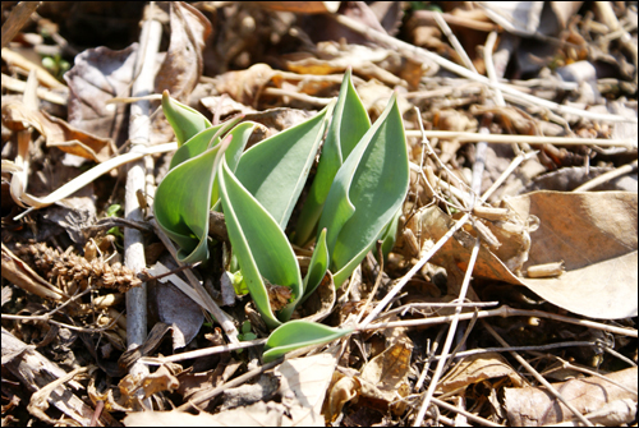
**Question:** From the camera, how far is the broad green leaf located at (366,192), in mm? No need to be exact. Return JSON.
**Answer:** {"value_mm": 318}

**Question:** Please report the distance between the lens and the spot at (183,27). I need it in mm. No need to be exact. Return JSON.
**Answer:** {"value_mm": 426}

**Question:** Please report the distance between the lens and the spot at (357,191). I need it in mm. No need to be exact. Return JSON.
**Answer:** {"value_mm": 319}

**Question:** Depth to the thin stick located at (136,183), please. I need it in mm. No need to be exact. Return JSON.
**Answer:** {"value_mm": 360}

